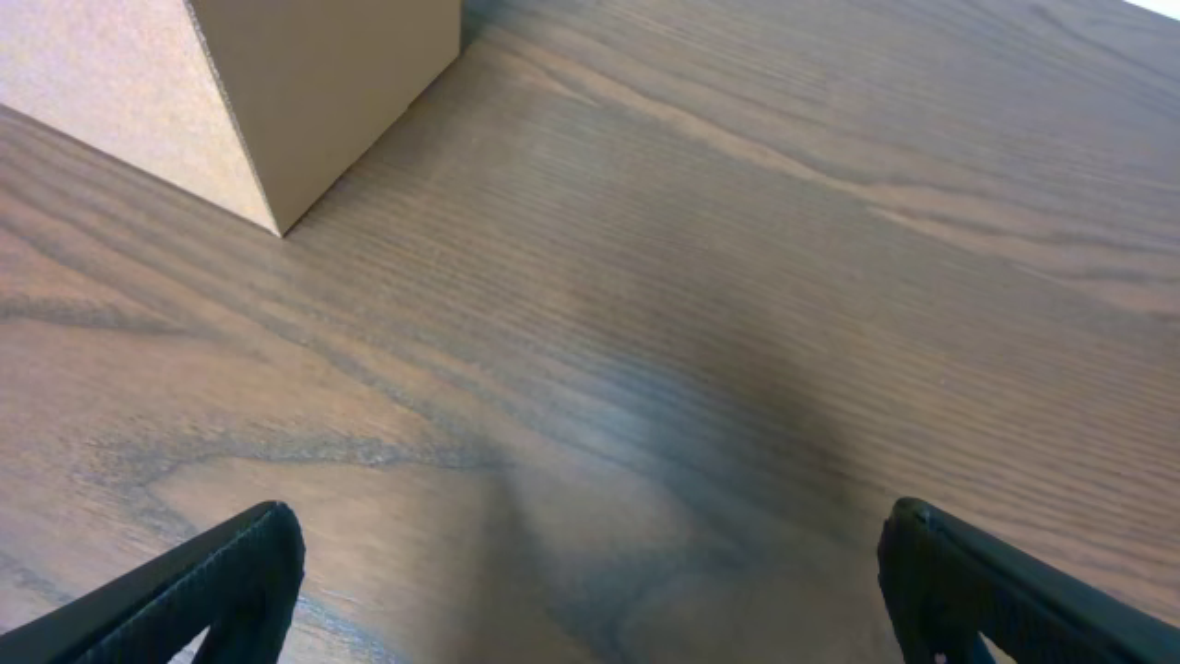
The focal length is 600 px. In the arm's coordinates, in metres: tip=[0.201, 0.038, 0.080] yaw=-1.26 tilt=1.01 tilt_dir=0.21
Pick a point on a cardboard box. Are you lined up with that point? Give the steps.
Cardboard box: pixel (235, 93)
Spot straight below the gripper: (531, 623)
Error right in the image ≈ -0.101 m
Error up in the image ≈ 0.128 m
Image right, in the arm's axes = (cos(yaw), sin(yaw)) = (cos(-1.26), sin(-1.26)) = (0.306, -0.952)
Image up, in the arm's axes = (-sin(yaw), cos(yaw)) = (0.952, 0.306)
Move = error right × image right + error up × image up = -0.101 × (0.306, -0.952) + 0.128 × (0.952, 0.306) = (0.091, 0.135) m
Goal = tip + move = (0.201, 0.038) + (0.091, 0.135) = (0.292, 0.173) m
Distance to move = √(0.091² + 0.135²) = 0.163 m
Lined up (within 0.02 m)? 0.163 ≥ 0.02, so no
